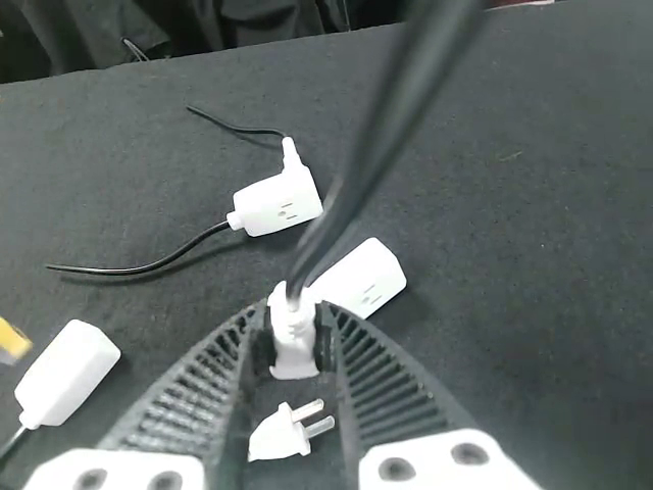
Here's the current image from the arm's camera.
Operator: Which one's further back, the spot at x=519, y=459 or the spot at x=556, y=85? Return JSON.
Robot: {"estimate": "spot at x=556, y=85"}
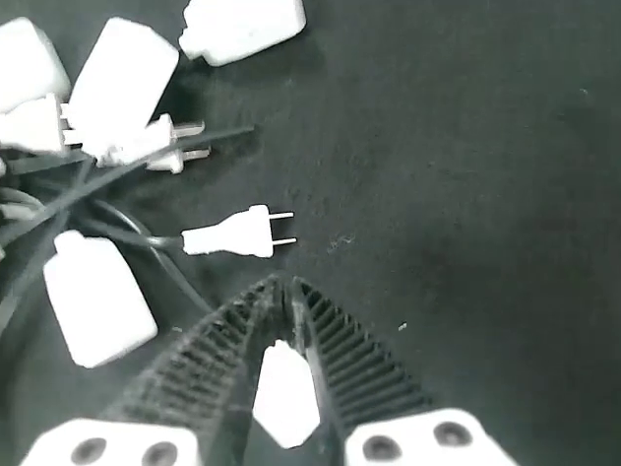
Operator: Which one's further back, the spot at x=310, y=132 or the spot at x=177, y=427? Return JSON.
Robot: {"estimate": "spot at x=310, y=132"}
